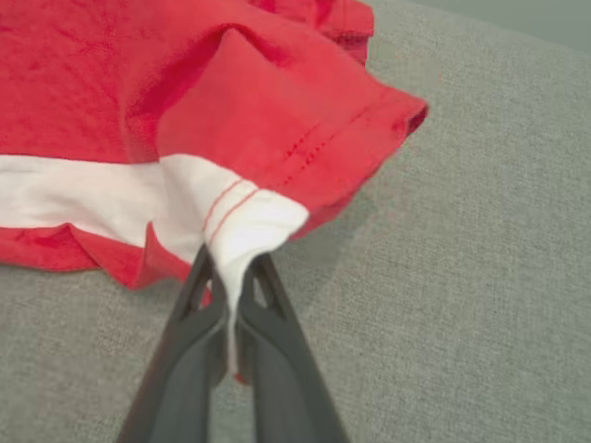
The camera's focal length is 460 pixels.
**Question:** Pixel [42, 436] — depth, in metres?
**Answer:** about 0.162 metres

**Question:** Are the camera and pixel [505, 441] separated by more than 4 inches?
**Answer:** yes

